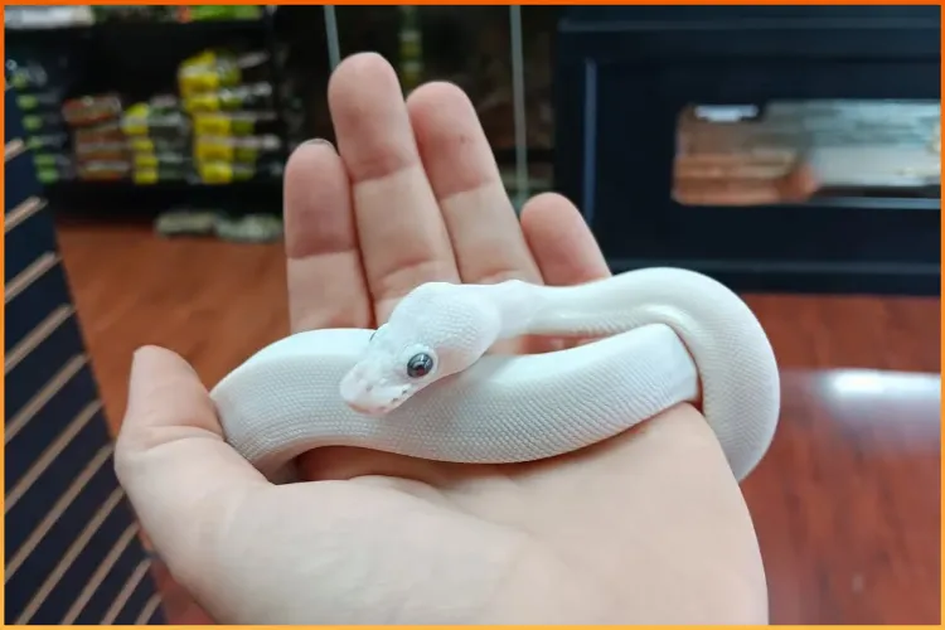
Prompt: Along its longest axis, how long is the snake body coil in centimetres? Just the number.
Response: 12.8

